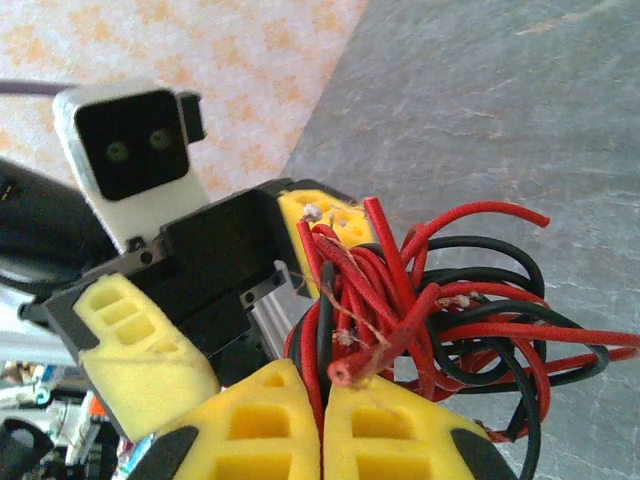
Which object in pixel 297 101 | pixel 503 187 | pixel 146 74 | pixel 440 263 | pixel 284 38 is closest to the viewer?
pixel 503 187

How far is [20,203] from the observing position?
0.203m

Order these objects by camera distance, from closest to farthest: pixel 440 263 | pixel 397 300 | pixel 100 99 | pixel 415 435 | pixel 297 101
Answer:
pixel 415 435 < pixel 397 300 < pixel 100 99 < pixel 440 263 < pixel 297 101

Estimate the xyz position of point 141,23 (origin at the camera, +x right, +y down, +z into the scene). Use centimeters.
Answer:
(-28.0, -32.7, 59.4)

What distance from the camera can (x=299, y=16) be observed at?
679 millimetres

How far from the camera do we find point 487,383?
0.109 meters

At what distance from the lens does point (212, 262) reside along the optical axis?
7.55 inches

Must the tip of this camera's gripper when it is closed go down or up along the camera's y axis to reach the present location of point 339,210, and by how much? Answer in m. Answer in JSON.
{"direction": "up", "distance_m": 0.047}

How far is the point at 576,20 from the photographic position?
12.10 inches

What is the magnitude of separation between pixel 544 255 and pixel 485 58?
0.215 meters

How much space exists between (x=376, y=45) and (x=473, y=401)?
489mm

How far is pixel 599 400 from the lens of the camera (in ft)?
0.704

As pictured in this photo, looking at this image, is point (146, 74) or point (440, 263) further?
point (146, 74)

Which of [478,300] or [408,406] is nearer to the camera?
[408,406]

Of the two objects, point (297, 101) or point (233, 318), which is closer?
point (233, 318)

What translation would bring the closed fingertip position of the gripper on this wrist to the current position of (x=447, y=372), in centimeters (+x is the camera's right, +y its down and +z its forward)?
(3.3, 0.1, 1.1)

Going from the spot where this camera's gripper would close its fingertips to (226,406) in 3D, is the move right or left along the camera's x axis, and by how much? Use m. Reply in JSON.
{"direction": "left", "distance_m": 0.018}

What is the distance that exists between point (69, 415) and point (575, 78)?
1.440m

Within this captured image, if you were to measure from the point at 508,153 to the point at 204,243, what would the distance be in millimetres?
256

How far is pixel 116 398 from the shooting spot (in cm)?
11.5

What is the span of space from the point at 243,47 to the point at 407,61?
317mm

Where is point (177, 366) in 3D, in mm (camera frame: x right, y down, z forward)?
(-42, 37, 111)

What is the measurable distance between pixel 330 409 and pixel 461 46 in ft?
1.435

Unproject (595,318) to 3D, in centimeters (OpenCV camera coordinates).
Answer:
(16.1, 4.8, 22.9)

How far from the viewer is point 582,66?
0.952 ft

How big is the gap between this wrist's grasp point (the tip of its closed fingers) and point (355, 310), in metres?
0.019

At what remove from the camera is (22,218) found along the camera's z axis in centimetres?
20.3
